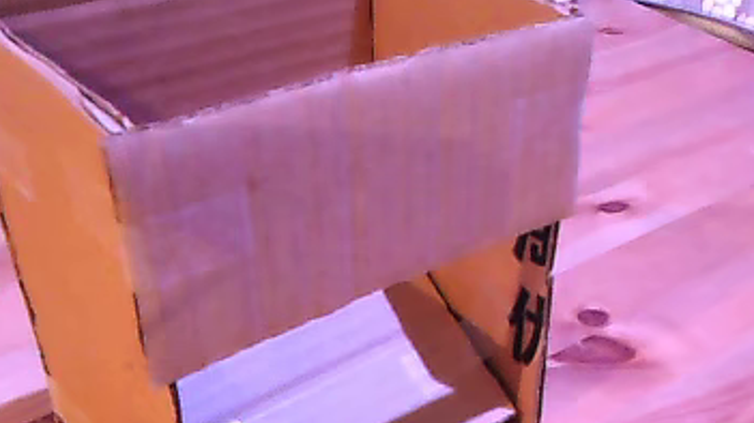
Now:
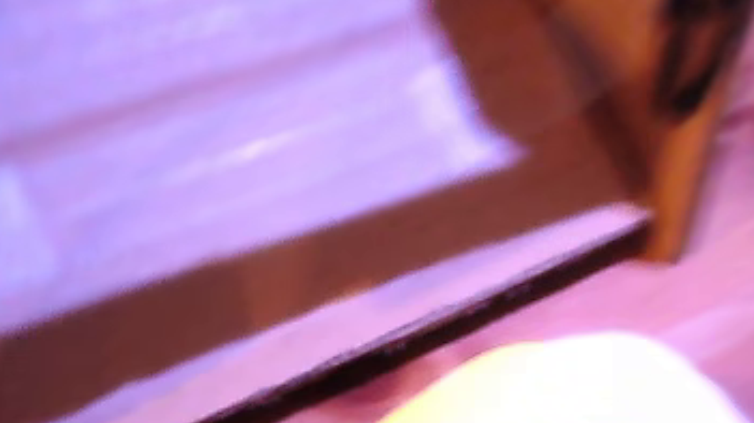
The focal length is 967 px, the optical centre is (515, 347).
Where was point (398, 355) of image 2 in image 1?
out of view
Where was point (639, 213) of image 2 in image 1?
[509, 410]
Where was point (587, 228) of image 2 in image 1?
[487, 419]
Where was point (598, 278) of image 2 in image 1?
out of view
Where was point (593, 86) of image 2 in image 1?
[483, 352]
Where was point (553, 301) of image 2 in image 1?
out of view
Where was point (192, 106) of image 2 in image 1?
[306, 384]
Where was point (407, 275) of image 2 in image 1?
out of view
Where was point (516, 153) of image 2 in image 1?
[451, 387]
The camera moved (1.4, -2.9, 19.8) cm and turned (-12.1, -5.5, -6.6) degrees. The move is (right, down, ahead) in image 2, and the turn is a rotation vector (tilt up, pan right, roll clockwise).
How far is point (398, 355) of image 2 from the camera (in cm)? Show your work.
Same point in image 1: out of view, so can't triangulate
Depth ≈ 17.6 cm
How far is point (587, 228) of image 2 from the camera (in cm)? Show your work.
Same point in image 1: (487, 419)
Lens distortion: small
With the camera's turn undone = (487, 419) rotated by (12.1, 5.5, 6.6) degrees = (584, 216)
Disparity in y = 216 - 228 = -12 px
Pixels from centre = 216 - 347 = -131 px
Depth = (focal length × move down - pixels from centre × move ahead) / disparity = (967 × (-2.9) - (-131) × 19.8) / (-12) = (-2804.3 - (-2593.8)) / (-12) = -210.5 / (-12) = 17.5 cm
